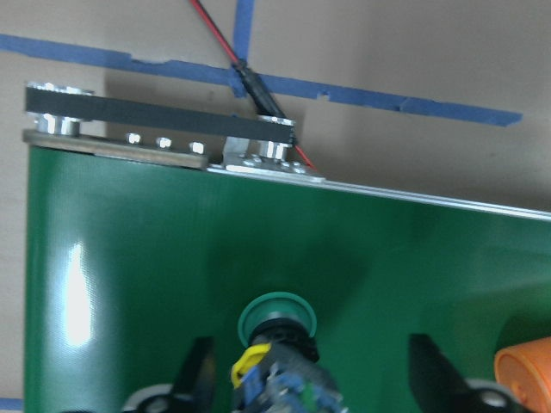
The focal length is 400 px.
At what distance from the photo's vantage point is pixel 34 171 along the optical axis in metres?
0.173

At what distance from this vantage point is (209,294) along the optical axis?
0.633ft

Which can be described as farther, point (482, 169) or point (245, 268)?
point (482, 169)

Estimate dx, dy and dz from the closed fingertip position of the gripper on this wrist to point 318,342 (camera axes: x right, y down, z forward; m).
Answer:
(0.008, 0.011, 0.044)

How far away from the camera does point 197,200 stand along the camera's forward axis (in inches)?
7.14

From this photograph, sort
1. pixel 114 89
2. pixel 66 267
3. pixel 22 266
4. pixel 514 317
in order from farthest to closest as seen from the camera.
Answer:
pixel 22 266 > pixel 114 89 > pixel 514 317 > pixel 66 267

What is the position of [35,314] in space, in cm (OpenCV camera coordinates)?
(-11.5, 5.0, 18.9)

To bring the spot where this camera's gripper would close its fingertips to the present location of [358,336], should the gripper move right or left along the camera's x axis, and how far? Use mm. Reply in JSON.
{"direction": "right", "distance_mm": 29}

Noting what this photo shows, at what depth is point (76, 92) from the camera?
0.561 ft

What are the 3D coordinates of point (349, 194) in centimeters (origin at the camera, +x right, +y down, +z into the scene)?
(3.4, -0.6, 18.7)

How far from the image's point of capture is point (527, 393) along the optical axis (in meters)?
0.195

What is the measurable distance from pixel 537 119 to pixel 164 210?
24.6cm

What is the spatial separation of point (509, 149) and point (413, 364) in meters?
0.189

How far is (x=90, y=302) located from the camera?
0.618 ft

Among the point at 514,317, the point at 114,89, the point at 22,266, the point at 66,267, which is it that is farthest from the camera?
the point at 22,266

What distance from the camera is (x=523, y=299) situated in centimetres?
21.1

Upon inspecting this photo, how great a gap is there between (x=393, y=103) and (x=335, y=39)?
0.054m

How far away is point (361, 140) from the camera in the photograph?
0.256 m

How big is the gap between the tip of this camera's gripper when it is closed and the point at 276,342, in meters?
0.020

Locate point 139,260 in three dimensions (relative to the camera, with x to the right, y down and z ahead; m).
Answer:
(-0.064, 0.024, 0.186)

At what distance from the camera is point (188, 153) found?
178mm

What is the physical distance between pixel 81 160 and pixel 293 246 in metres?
0.102

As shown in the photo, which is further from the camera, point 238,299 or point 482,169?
point 482,169

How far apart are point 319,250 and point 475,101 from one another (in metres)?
0.154

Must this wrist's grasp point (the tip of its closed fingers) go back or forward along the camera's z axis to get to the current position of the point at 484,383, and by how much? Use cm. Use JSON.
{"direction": "back", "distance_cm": 4.8}

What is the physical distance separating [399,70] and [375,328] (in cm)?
15.5

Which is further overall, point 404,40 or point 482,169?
point 482,169
